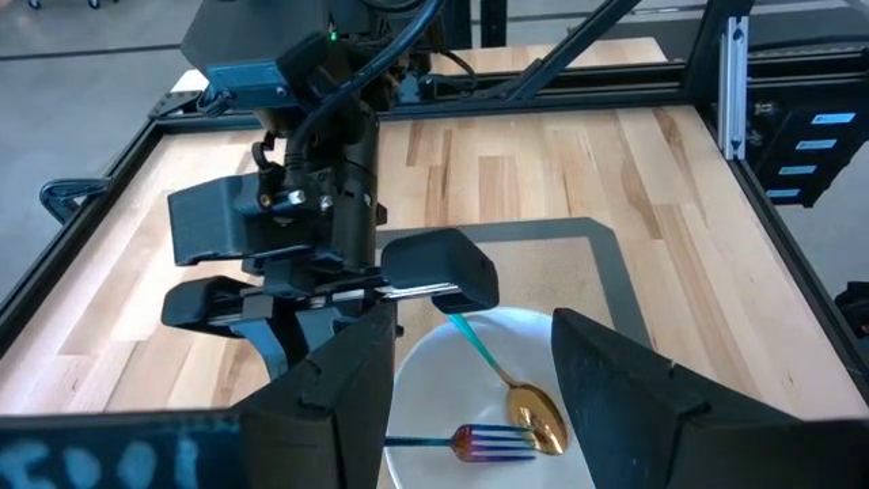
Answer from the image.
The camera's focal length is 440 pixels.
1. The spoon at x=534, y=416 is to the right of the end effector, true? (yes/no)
yes
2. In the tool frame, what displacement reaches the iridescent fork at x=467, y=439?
right by 8 millimetres, down by 158 millimetres, forward by 128 millimetres
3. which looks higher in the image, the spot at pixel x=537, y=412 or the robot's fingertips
the robot's fingertips
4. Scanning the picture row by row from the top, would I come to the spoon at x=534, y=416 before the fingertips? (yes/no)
no
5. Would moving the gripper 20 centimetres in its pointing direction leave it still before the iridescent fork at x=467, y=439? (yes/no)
no
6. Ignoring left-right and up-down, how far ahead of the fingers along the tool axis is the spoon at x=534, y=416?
about 148 millimetres
